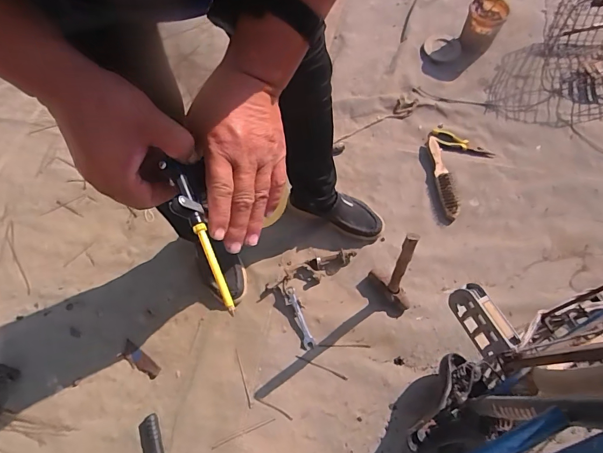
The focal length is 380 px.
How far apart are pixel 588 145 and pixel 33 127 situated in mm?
1659

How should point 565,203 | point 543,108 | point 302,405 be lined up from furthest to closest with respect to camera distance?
point 543,108, point 565,203, point 302,405

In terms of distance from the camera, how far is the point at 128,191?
1.055 ft

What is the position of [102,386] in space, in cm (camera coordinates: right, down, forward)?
(-44.8, 36.1, 87.1)

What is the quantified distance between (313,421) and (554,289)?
24.71 inches

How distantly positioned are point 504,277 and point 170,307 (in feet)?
2.687

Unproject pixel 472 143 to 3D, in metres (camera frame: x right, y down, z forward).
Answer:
(0.497, -0.240, 1.088)

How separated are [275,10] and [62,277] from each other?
3.141ft

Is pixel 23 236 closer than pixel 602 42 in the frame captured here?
Yes

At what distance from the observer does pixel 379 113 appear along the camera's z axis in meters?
1.169

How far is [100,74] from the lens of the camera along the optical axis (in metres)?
0.293

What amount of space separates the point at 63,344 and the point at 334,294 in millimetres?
663

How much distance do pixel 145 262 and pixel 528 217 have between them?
1031mm

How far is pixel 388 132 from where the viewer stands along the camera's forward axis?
114.7cm

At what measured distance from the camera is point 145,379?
88.3cm

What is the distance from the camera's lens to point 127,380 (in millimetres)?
879

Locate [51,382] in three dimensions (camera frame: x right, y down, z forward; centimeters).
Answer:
(-57.0, 35.6, 88.7)

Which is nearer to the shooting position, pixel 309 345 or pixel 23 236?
pixel 309 345

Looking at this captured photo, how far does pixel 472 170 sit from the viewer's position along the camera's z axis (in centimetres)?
107.1

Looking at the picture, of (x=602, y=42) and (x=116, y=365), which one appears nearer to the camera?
(x=116, y=365)

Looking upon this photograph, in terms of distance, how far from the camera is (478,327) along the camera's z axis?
47.9 centimetres

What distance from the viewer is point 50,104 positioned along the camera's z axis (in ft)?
1.023

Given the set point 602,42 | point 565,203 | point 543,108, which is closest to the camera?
point 565,203
